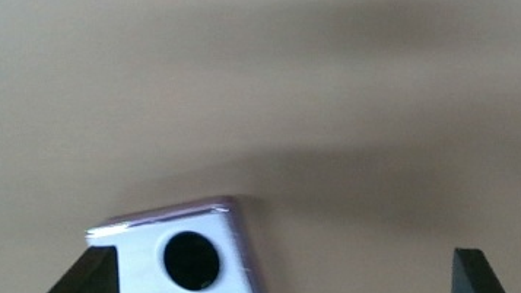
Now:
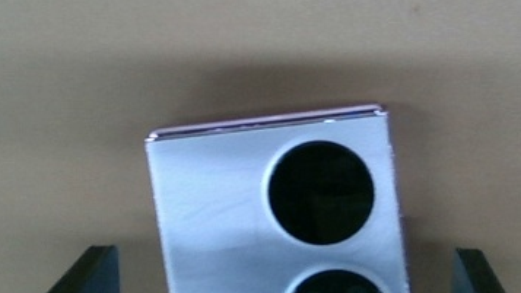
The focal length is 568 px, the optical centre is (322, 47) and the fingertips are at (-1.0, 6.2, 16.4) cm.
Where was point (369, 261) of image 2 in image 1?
out of view
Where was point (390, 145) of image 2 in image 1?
[228, 228]
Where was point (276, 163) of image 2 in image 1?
[163, 245]
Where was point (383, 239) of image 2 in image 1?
[234, 286]
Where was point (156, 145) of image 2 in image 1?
[91, 238]
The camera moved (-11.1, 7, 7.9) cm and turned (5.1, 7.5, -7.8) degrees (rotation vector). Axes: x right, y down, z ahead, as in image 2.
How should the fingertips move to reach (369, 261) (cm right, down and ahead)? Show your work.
Same point in image 1: out of view, so can't triangulate
Depth: about 17.0 cm
Right of the camera = (x - centre x) * depth / focal length = (369 - 322) * 17.0 / 568 = 1.4 cm
Down from the camera = (y - centre y) * depth / focal length = (261 - 47) * 17.0 / 568 = 6.4 cm
Offset = (right, down, depth) - fingertips = (1.4, 6.4, 17.0) - (-1.0, 6.2, 16.4) = (2.4, 0.2, 0.6) cm
If I closed now, would that point be between the fingertips? maybe
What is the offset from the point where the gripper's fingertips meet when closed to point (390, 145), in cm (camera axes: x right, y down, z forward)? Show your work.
Same point in image 1: (228, 228)
Lens distortion: small
Corrected for the turn = (228, 228) rotated by (-5.1, -7.5, 7.8) degrees = (116, 272)
Shift in x = 116 - 390 = -274 px
Pixels from centre = 116 - 322 = -206 px
Depth = (focal length * move right - pixels from centre * move ahead) / shift = (568 * (-11.1) - (-206) * 7.9) / (-274) = (-6304.8 - (-1627.4)) / (-274) = -4677.4 / (-274) = 17.1 cm
Right of the camera = (x - centre x) * depth / focal length = (390 - 322) * 17.1 / 568 = 2.0 cm
Down from the camera = (y - centre y) * depth / focal length = (145 - 47) * 17.1 / 568 = 3.0 cm
Offset = (right, down, depth) - fingertips = (2.0, 3.0, 17.1) - (-1.0, 6.2, 16.4) = (3.0, -3.2, 0.7) cm
If I closed now, would that point be between the fingertips? no
